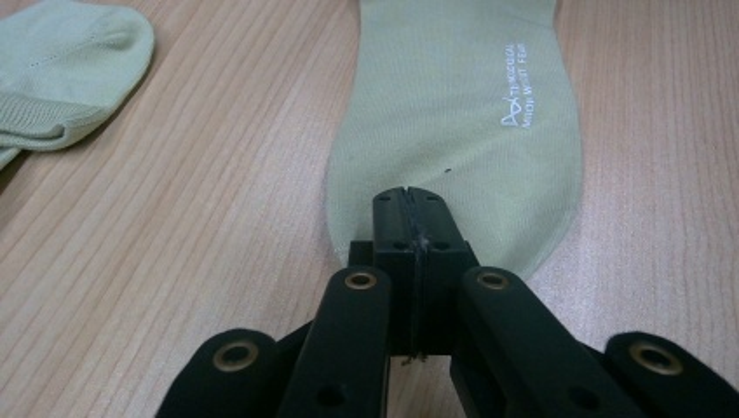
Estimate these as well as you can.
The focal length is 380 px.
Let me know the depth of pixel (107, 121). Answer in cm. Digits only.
14.9
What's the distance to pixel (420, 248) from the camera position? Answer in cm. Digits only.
7.7
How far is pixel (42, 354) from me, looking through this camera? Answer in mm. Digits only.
108
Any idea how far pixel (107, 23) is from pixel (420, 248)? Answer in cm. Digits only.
17.3
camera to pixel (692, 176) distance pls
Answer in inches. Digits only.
4.6
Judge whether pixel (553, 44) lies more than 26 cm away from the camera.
No.
